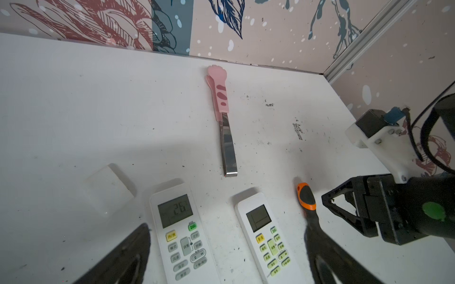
Longest side of the small white square cover — how long (meters)?
0.054
